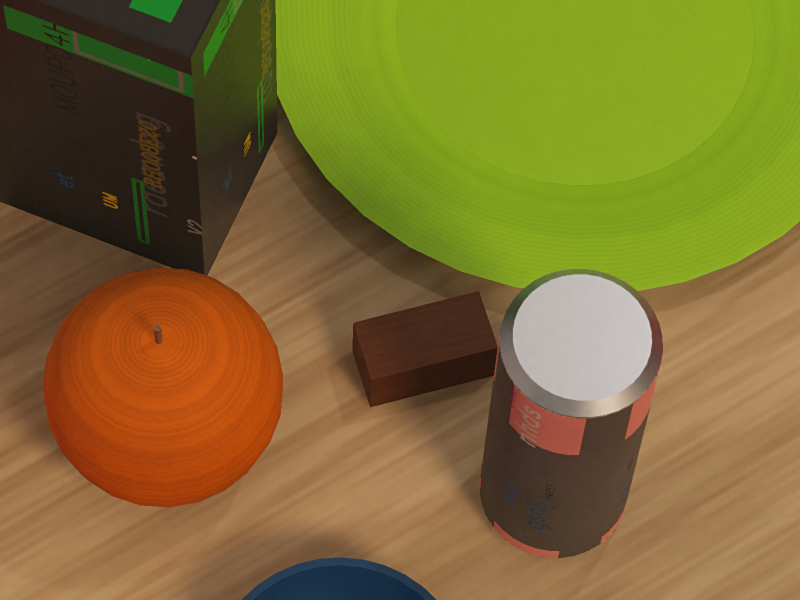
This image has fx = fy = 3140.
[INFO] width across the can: 5.2 centimetres
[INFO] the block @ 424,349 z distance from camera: 112.9 centimetres
